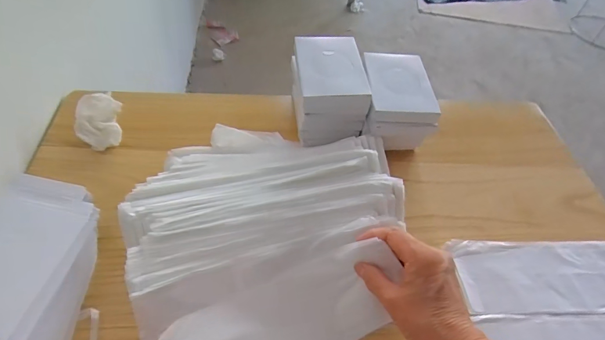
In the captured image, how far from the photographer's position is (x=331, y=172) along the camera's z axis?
0.404 metres

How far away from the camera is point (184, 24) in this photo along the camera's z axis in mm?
1240

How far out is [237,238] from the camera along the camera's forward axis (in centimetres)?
36.4

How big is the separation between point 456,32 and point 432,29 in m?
0.108

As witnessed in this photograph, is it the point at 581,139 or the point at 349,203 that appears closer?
the point at 349,203

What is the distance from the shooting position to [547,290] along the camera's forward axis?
408 millimetres

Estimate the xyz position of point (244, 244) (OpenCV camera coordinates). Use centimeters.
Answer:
(-5.8, 7.4, 36.2)

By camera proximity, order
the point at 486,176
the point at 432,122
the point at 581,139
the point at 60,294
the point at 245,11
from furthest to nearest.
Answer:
the point at 245,11 → the point at 581,139 → the point at 486,176 → the point at 432,122 → the point at 60,294

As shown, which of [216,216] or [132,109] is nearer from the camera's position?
[216,216]

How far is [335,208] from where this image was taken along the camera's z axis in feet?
1.264

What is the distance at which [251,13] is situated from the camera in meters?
1.605

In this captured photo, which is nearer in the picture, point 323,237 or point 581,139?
point 323,237

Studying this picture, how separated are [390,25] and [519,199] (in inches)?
52.95

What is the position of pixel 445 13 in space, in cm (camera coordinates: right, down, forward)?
(67.8, -74.5, 173.5)

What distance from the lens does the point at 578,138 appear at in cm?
125.8

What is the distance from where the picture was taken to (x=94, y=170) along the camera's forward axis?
0.463 metres

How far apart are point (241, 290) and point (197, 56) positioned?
3.870 feet

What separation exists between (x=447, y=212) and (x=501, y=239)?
0.229 ft

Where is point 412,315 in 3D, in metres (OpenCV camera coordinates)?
(0.089, 0.118, 0.294)

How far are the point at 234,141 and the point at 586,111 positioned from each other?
4.625 feet

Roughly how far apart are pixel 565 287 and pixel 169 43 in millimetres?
1116

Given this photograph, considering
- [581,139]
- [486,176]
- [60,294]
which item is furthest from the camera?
[581,139]

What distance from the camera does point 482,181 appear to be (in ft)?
1.675
